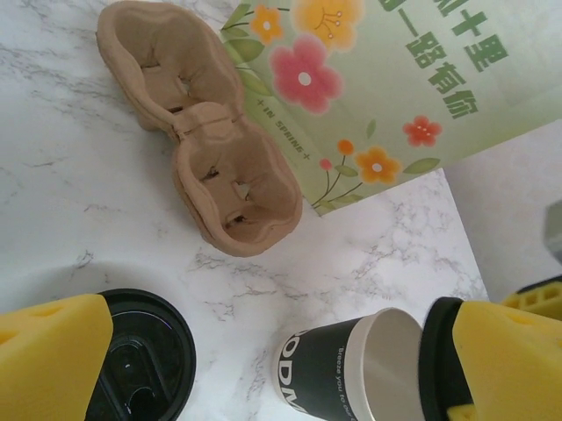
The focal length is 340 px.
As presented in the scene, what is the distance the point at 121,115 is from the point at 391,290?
0.364 meters

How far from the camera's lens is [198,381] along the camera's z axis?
0.829 ft

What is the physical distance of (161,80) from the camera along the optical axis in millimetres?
299

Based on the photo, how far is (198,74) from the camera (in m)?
0.306

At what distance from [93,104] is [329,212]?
264mm

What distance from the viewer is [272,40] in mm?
285

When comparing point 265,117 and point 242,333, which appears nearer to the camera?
point 242,333

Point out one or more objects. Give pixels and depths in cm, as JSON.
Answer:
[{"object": "brown pulp cup carrier", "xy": [220, 167], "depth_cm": 30.8}, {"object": "lidless black cup", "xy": [351, 369], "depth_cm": 21.8}]

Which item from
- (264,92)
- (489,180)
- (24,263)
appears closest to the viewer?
(24,263)

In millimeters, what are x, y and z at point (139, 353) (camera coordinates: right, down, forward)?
(-77, 79, 188)

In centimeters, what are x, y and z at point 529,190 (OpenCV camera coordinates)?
(46.1, -3.4, 63.0)

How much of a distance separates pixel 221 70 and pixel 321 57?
0.087 metres

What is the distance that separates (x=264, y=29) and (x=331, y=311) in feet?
0.906

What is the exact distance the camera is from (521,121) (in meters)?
0.238

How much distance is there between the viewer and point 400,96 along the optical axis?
26.5cm

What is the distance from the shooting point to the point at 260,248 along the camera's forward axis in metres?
0.260

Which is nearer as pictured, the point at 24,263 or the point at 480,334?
the point at 480,334

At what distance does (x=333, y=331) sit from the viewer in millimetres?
259
